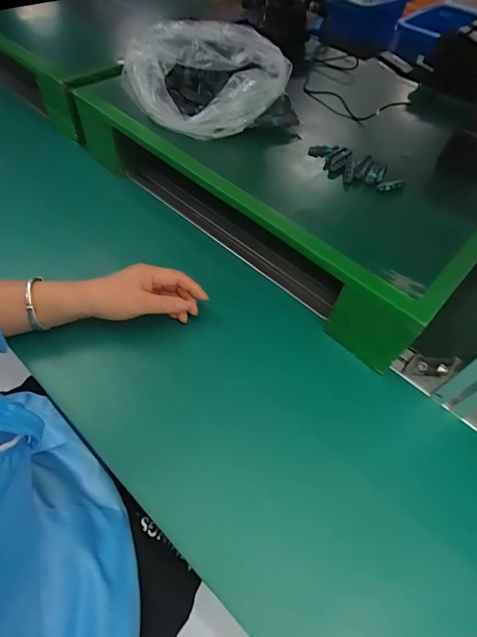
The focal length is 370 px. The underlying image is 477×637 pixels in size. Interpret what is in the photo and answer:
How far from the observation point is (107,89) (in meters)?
0.567

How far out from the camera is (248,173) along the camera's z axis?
49.4cm

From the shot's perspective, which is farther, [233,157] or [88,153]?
[88,153]

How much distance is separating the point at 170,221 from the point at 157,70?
21.1 centimetres

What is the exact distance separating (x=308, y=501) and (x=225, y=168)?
44.3 centimetres

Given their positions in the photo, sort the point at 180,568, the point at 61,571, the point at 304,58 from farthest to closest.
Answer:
1. the point at 304,58
2. the point at 180,568
3. the point at 61,571

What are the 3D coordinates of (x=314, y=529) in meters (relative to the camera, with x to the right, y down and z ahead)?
(0.092, 0.254, 0.443)

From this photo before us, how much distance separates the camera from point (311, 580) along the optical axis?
1.419 ft

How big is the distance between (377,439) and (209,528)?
23.6cm

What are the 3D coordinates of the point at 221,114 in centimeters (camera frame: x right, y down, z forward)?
(-2.2, -26.5, 47.9)

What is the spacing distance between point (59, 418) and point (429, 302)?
429 mm

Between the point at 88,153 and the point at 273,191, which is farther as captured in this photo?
the point at 88,153

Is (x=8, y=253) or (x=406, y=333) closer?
(x=406, y=333)

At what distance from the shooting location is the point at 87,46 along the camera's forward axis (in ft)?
3.720

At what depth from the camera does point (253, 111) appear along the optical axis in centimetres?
47.8

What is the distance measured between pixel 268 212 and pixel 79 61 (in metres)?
1.146

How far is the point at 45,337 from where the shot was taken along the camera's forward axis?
0.431m

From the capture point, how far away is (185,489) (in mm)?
471

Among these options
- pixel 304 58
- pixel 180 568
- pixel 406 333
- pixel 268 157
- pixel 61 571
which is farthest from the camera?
pixel 304 58

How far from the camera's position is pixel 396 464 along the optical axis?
0.421m

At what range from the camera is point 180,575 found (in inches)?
16.98

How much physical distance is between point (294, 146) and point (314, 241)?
18.8 cm

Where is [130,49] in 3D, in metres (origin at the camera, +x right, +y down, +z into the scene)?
(-0.153, -0.380, 0.520)
